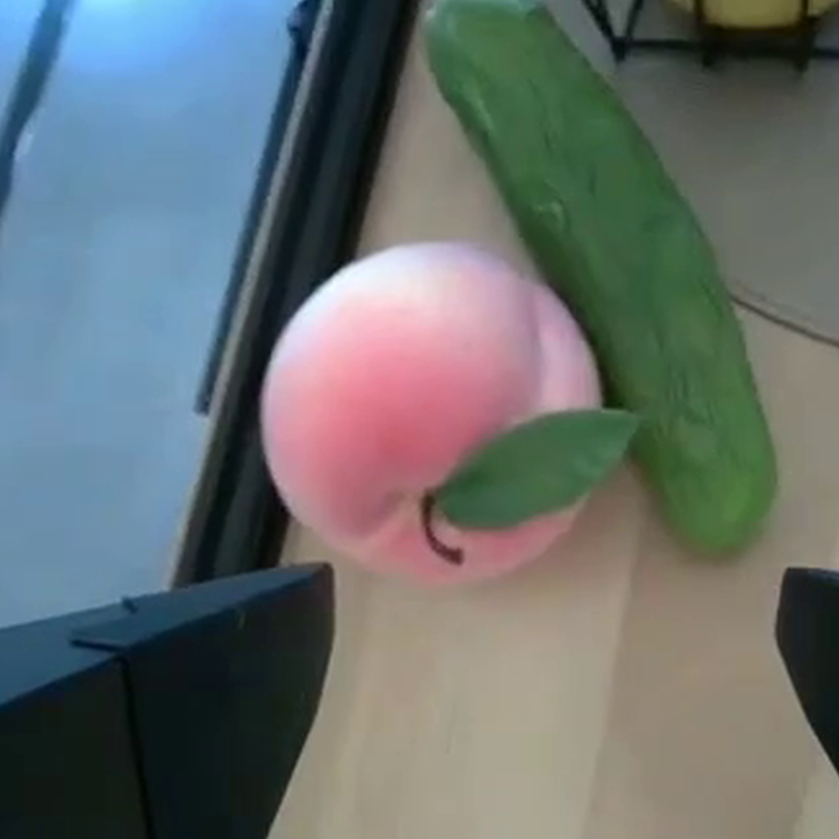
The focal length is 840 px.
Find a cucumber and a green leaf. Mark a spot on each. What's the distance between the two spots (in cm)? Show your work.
Cucumber: at (607, 223), depth ≈ 20.5 cm
Green leaf: at (538, 468), depth ≈ 16.6 cm
Offset across the image ≈ 6.3 cm
Depth offset = 20.5 − 16.6 = 3.9 cm
Straight-line distance = √(offset across the image² + depth offset²) = √(6.3² + 3.9²) = 7.4 cm
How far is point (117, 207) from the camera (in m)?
1.392
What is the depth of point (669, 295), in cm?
19.9
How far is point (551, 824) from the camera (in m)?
0.205
